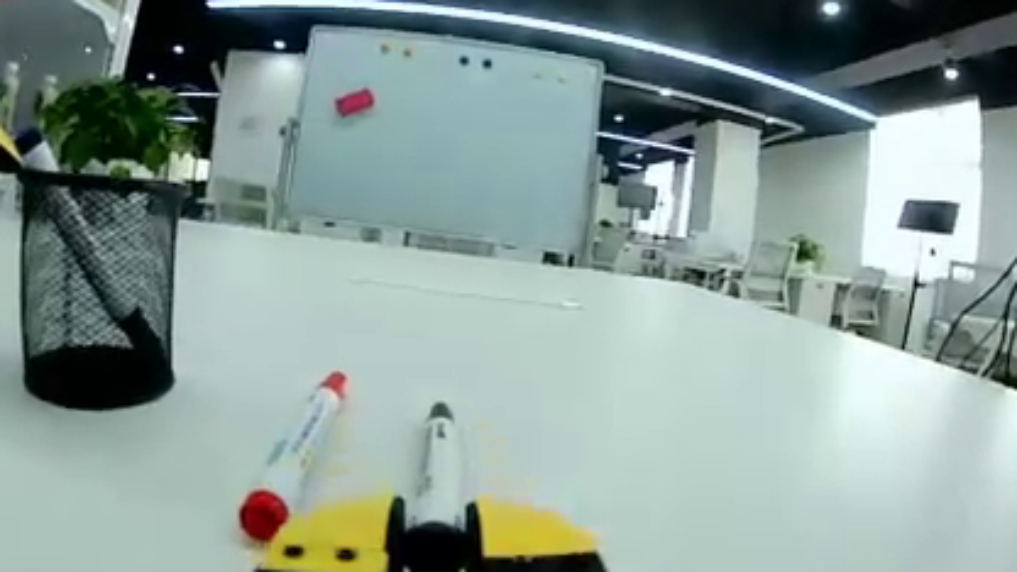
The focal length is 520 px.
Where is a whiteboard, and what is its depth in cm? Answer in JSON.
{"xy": [473, 143], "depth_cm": 145.7}
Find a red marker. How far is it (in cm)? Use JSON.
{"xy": [265, 509], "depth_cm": 12.3}
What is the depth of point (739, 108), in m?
5.377
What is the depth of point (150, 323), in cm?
19.7
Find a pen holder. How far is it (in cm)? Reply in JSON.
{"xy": [99, 238], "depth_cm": 17.1}
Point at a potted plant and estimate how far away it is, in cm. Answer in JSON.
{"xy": [108, 128], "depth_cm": 81.9}
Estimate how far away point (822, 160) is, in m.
5.075
